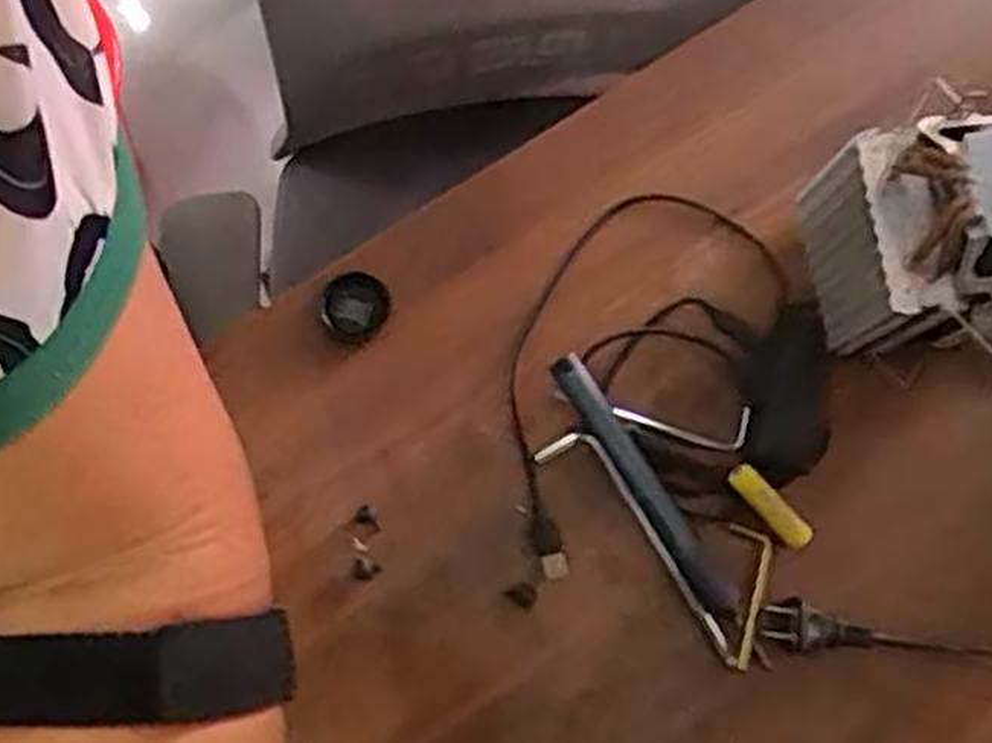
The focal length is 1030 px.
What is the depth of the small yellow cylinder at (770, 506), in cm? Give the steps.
Edge pixels: (733, 468), (807, 545)
Real span ≈ 5.6 cm
Span in the image = √((807 - 733)² + (545 - 468)²) = 107 px
Distance from the camera = focal length × real span / span in the image = 1030 × 5.6 / 107 = 53.9 cm
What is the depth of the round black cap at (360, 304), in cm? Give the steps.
Edge pixels: (355, 271), (355, 346)
Real span ≈ 4.3 cm
Span in the image = 346 - 271 = 75 px
Distance from the camera = focal length × real span / span in the image = 1030 × 4.3 / 75 = 59.1 cm
